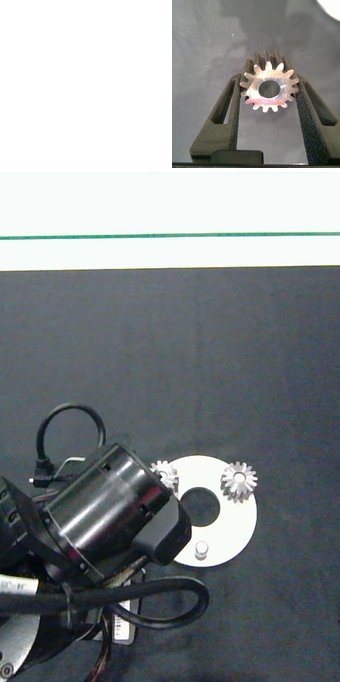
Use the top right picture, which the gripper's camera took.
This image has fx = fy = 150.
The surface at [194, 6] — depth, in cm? 13.0 cm.
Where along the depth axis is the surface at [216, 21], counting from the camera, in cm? 13.7 cm.
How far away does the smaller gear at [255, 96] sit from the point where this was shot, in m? 0.113 m.
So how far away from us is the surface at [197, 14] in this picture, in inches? 5.2 in.
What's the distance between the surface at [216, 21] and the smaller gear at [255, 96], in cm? 7.9 cm.
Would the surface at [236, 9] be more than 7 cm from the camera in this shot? Yep.
